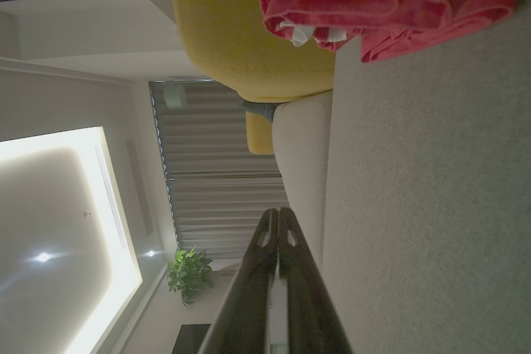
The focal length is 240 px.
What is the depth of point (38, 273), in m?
1.833
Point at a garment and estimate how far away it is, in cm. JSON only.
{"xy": [383, 22], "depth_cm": 10.0}
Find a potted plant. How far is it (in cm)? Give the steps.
Location: (187, 272)
Edges: (188, 250), (191, 304)
Span in pixels = √((191 − 188)² + (304 − 250)²) = 54 px
True span ≈ 77.7 cm
Distance from the camera = focal length × true span ÷ span in pixels = 240 × 77.7 ÷ 54 = 345.3 cm
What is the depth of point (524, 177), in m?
0.105
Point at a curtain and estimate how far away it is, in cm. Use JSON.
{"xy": [216, 162], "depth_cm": 389.3}
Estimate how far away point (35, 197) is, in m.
1.970
